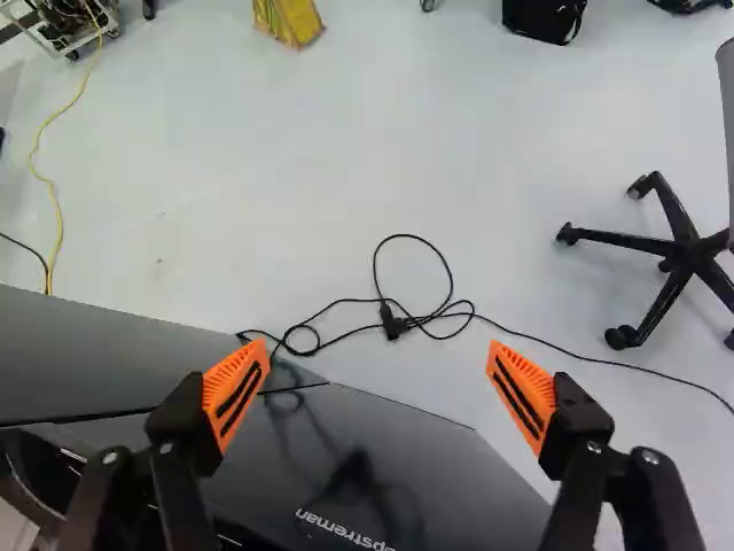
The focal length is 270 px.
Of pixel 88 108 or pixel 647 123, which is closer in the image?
pixel 647 123

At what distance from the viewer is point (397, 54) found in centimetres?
135.9

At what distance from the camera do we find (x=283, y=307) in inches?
41.01

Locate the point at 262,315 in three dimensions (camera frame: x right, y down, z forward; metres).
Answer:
(-0.441, 0.108, 1.043)

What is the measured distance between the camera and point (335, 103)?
1312 millimetres

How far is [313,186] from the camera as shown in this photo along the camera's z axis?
1185 millimetres

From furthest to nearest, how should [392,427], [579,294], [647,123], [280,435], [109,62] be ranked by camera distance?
[109,62] > [647,123] > [579,294] > [392,427] > [280,435]

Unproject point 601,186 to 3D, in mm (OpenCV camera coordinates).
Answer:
(848, -379, 1024)

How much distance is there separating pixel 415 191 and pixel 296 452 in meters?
1.039

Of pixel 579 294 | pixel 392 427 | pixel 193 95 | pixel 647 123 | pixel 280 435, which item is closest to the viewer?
pixel 280 435

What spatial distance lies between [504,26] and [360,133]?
36.63 inches

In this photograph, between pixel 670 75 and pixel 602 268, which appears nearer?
pixel 602 268

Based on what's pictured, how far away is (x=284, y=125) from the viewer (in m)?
1.311

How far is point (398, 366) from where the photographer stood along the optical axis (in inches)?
36.47

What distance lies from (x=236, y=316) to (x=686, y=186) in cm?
176.7

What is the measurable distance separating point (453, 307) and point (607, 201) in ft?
2.312

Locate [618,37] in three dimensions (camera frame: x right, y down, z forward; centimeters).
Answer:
(113.6, -117.6, 122.4)

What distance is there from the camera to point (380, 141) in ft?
3.973

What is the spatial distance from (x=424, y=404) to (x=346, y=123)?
1236 mm

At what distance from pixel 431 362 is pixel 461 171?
76.5 cm

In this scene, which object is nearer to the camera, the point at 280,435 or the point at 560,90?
the point at 280,435

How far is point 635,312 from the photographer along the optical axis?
0.884 meters

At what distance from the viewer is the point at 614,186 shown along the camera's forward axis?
1.017 meters
